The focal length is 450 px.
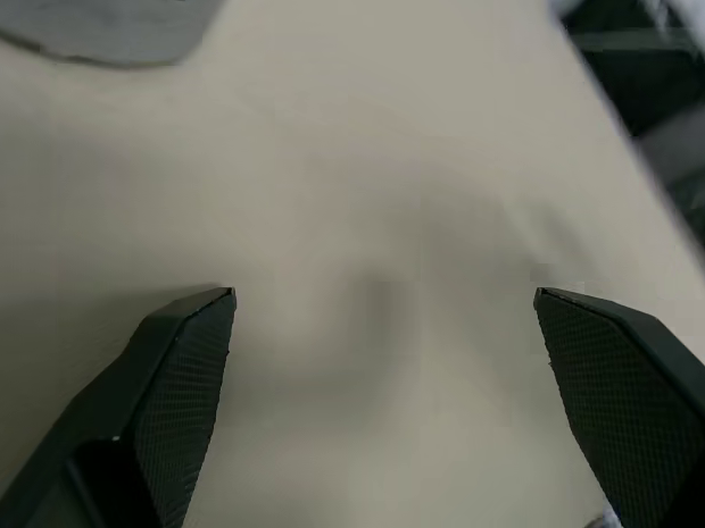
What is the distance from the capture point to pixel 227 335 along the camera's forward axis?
9.2 centimetres

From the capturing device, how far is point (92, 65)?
0.107 meters

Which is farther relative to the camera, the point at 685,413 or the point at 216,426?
the point at 216,426

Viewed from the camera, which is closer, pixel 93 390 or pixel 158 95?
pixel 93 390

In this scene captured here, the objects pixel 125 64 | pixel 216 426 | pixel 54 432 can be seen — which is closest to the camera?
pixel 54 432

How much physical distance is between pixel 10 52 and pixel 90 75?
1.5 cm

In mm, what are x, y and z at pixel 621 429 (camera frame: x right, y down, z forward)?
(43, 27, 72)

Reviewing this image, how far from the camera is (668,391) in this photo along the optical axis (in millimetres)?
61

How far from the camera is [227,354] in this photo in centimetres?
9.8

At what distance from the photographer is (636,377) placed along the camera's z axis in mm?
67

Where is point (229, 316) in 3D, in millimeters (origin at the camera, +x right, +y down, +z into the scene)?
(-26, 11, 93)

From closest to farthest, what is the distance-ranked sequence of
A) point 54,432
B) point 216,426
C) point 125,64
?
point 54,432, point 216,426, point 125,64

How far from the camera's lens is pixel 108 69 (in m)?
0.110

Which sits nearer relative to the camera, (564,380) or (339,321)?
(564,380)

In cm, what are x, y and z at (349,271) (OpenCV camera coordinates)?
(-0.1, 0.2, 13.8)

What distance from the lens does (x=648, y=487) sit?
0.216 ft

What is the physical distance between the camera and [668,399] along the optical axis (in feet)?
0.200

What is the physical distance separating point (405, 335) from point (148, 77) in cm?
10.3

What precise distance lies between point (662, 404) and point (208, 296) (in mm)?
77

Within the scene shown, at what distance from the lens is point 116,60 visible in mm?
112
